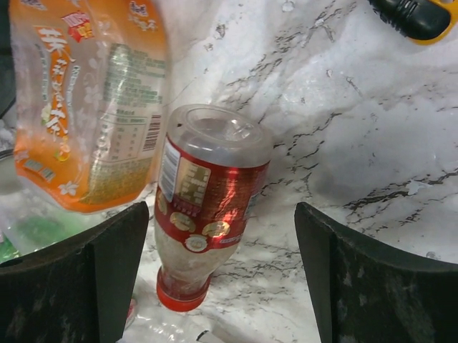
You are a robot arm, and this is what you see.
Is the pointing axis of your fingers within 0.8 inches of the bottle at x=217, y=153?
nope
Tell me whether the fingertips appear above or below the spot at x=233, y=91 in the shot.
below
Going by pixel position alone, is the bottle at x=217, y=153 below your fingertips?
nope
